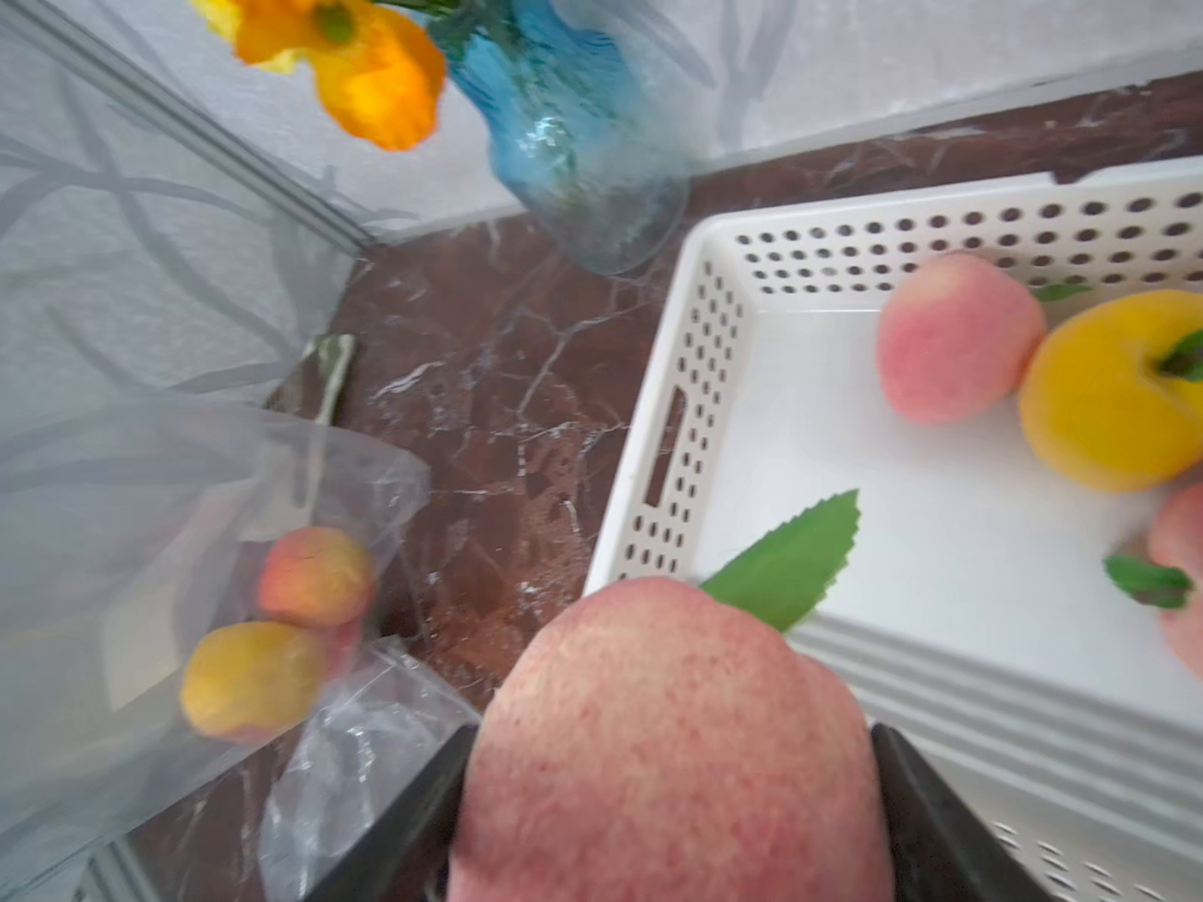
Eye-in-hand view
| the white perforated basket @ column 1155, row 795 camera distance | 8.0 in. |
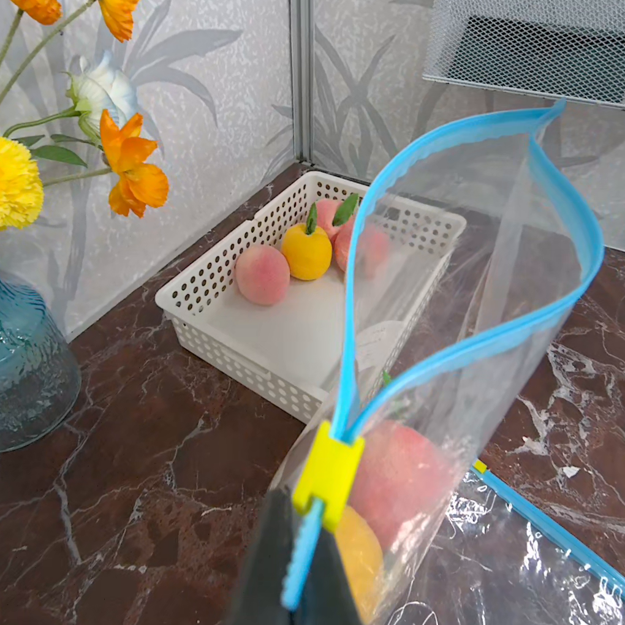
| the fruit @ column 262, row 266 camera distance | 20.7 in. |
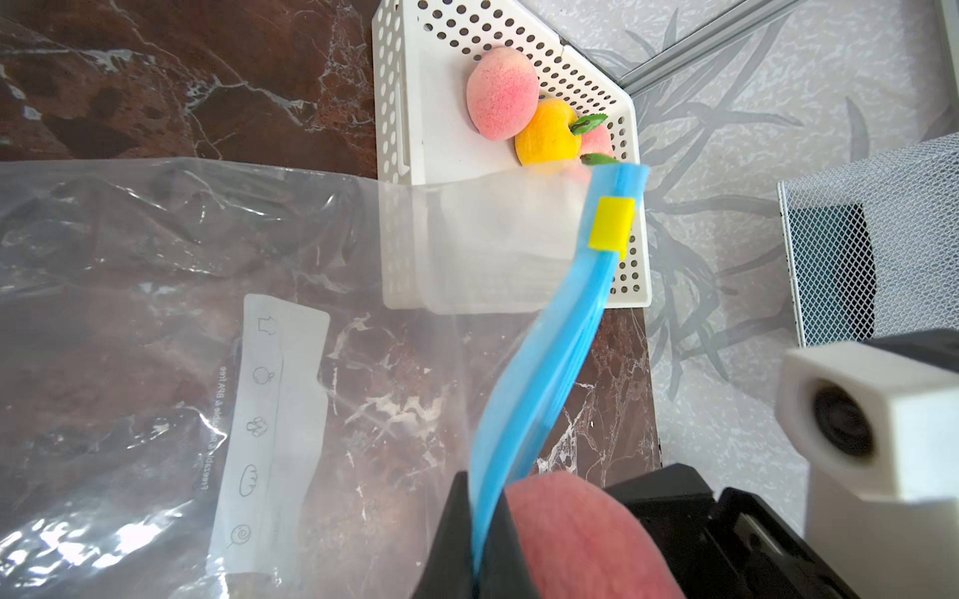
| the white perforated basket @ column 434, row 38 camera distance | 12.4 in. |
